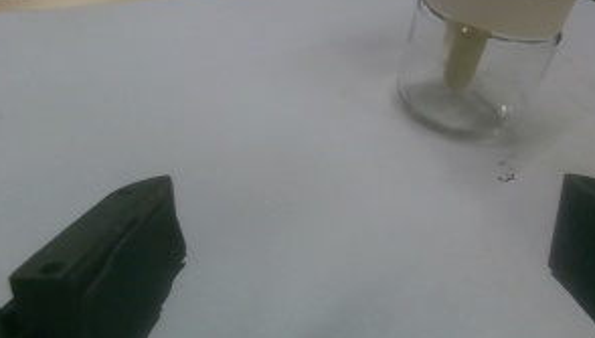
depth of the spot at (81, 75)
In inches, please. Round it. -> 11 inches.
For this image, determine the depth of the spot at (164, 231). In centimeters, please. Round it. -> 8 centimeters.
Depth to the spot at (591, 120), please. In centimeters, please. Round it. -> 31 centimeters.
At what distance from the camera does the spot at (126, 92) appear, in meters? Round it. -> 0.27 meters.
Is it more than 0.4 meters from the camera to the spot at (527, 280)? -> No.
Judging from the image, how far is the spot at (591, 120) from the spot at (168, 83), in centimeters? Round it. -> 30 centimeters.
